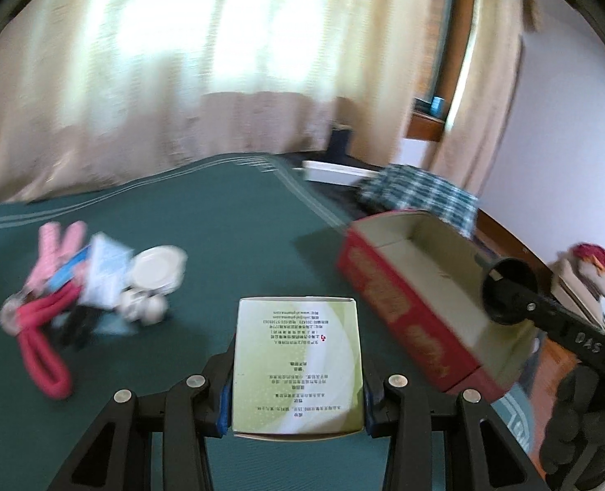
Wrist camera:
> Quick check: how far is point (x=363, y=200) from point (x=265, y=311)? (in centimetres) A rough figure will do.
38
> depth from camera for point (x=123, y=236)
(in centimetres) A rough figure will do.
30
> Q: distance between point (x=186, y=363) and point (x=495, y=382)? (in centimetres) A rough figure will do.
27
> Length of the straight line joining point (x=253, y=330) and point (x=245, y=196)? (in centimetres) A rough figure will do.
36
